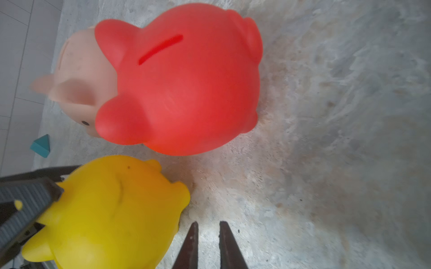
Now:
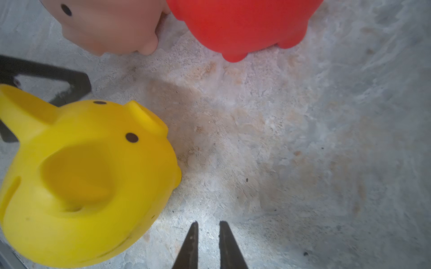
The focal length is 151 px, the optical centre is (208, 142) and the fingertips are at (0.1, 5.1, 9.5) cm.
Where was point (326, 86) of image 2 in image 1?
[296, 140]
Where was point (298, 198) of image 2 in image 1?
[285, 249]
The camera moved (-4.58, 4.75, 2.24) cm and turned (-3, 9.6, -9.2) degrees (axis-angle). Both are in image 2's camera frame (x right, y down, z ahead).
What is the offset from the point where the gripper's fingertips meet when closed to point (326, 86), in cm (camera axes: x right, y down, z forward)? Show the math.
In image 1: (296, 140)
Lens distortion: small
Without the rotation = (296, 140) rotated by (3, -9.6, 9.2) degrees = (265, 144)
Parallax in x = 265 - 326 = -61 px
Pixels from centre = 265 - 208 = 57 px
Depth = (focal length · move right - pixels from centre · move ahead) / parallax = (151 · (-4.58) - 57 · 2.24) / (-61) = (-691.58 - 127.68) / (-61) = -819.26 / (-61) = 13.4 cm
Right of the camera ≈ 10.5 cm
Down from the camera ≈ -4.7 cm
Offset = (right, down, depth) - fingertips = (10.5, -4.7, 13.4) - (0.1, 5.1, 9.5) = (10.4, -9.8, 3.9) cm
Between the fingers? no
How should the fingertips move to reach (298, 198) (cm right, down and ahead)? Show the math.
In image 1: (285, 249)
Lens distortion: small
Without the rotation = (285, 249) rotated by (3, -9.6, 9.2) degrees = (238, 240)
Parallax in x = 238 - 298 = -60 px
Pixels from centre = 238 - 208 = 30 px
Depth = (focal length · move right - pixels from centre · move ahead) / parallax = (151 · (-4.58) - 30 · 2.24) / (-60) = (-691.58 - 67.2) / (-60) = -758.78 / (-60) = 12.6 cm
Right of the camera ≈ 7.4 cm
Down from the camera ≈ 4.4 cm
Offset = (right, down, depth) - fingertips = (7.4, 4.4, 12.6) - (0.1, 5.1, 9.5) = (7.3, -0.7, 3.1) cm
Between the fingers? no
